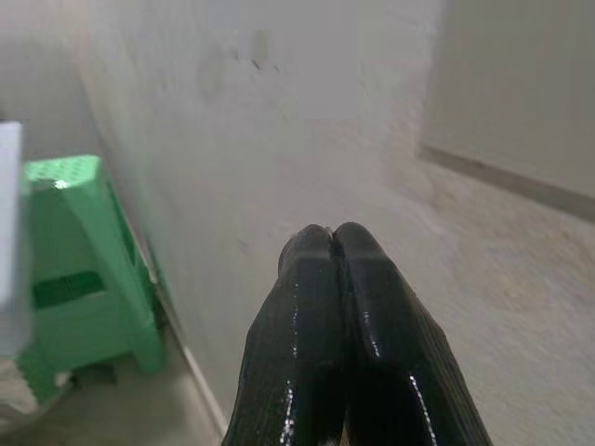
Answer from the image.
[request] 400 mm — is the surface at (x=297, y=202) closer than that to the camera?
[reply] yes
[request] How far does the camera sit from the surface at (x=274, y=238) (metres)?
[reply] Around 0.312 m.
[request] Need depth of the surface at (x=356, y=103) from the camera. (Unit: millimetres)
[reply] Approximately 180 mm.
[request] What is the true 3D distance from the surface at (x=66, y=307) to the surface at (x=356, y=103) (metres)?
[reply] My estimate is 0.951 m.
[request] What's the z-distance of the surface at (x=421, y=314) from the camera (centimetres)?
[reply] Somewhere near 6.7 cm.
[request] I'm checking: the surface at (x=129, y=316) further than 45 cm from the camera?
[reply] yes
